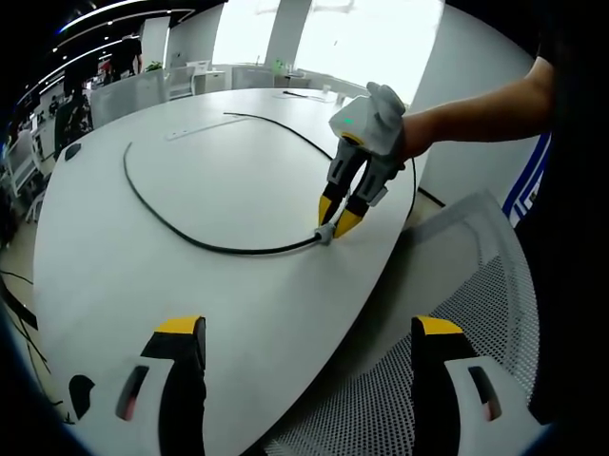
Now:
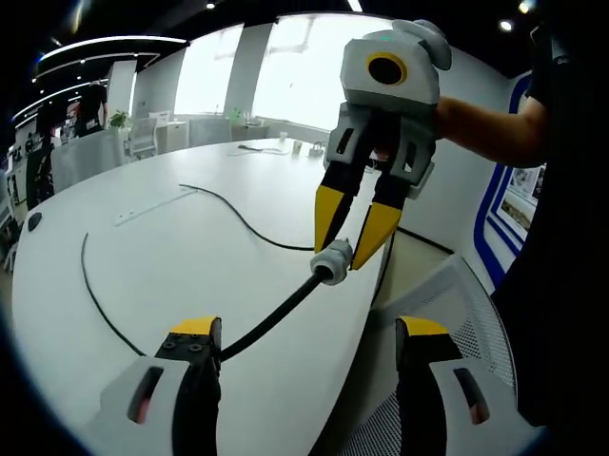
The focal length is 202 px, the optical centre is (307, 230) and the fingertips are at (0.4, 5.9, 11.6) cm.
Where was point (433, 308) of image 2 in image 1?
[461, 227]
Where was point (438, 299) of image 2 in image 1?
[466, 219]
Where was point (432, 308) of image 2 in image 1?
[460, 227]
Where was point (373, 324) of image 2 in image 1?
[405, 241]
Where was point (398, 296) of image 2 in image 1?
[429, 216]
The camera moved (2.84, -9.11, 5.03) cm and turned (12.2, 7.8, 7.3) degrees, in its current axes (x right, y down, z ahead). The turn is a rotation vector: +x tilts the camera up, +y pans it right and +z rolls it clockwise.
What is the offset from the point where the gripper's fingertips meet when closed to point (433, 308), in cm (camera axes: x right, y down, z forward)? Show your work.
In image 1: (461, 227)
Lens distortion: too large to triangulate
Depth by eye ≈ 24.1 cm
Right of the camera ≈ 18.6 cm
Down from the camera ≈ 11.6 cm
Offset = (right, down, depth) − fingertips = (18.6, 11.6, 24.1) − (0.4, 5.9, 11.6) = (18.2, 5.7, 12.5) cm
Between the fingers? no
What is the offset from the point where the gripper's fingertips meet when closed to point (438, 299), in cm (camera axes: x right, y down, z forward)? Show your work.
In image 1: (466, 219)
Lens distortion: too large to triangulate
Depth by eye ≈ 24.1 cm
Right of the camera ≈ 19.3 cm
Down from the camera ≈ 10.3 cm
Offset = (right, down, depth) − fingertips = (19.3, 10.3, 24.1) − (0.4, 5.9, 11.6) = (18.9, 4.4, 12.5) cm
Between the fingers? no
